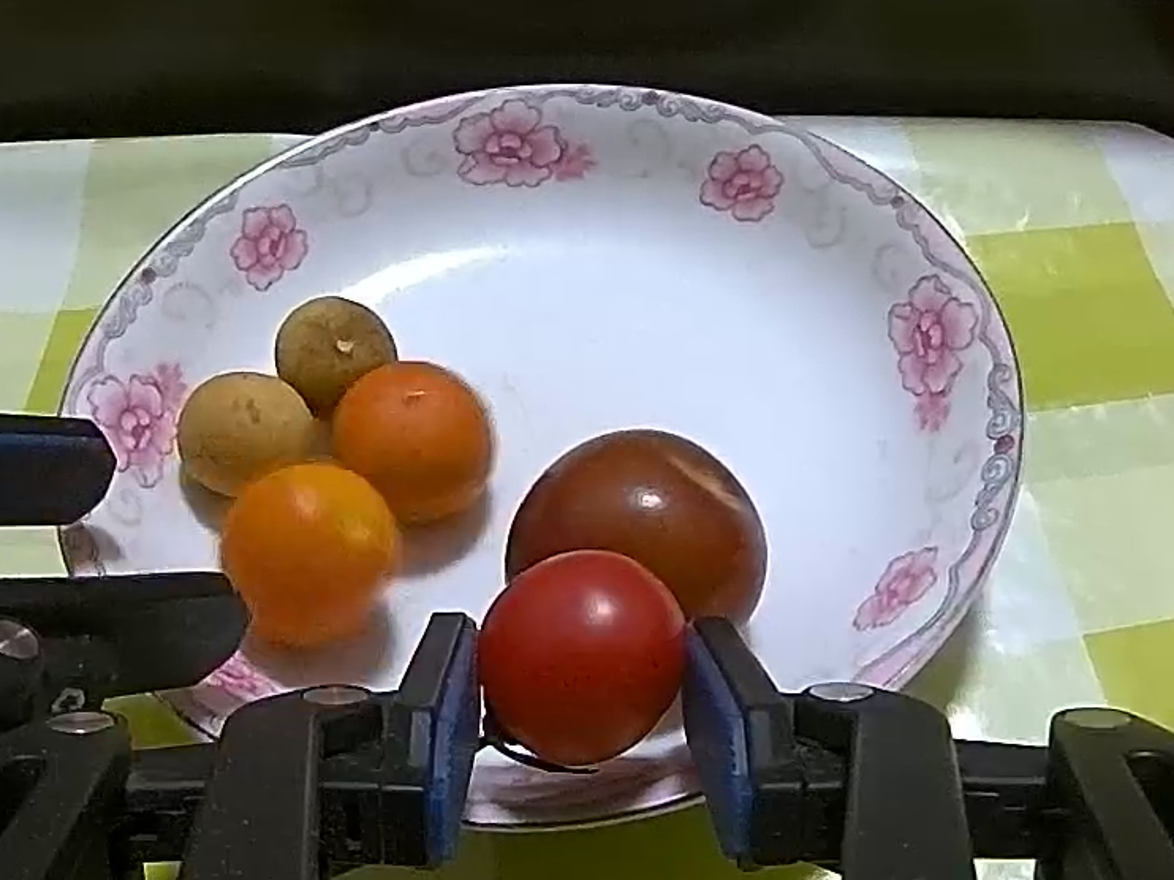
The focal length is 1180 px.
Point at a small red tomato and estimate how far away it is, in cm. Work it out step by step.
Position in the image: (579, 648)
Endpoints: (582, 551), (582, 770)
Size in the image = 770 − 551 = 219 px
Real size ≈ 2.7 cm
Depth = focal length × real size ÷ size in the image = 1180 × 2.7 ÷ 219 = 14.5 cm
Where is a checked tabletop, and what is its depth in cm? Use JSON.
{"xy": [1171, 380], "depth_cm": 24.4}
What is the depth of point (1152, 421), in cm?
23.7
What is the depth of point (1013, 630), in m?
0.205
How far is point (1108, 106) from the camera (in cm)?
30.6
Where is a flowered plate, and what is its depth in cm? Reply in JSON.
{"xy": [954, 496], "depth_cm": 19.6}
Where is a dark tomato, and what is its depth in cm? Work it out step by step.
Position in the image: (644, 518)
Endpoints: (528, 493), (766, 542)
Size in the image = √((766 − 528)² + (542 − 493)²) = 243 px
Real size ≈ 3.8 cm
Depth = focal length × real size ÷ size in the image = 1180 × 3.8 ÷ 243 = 18.5 cm
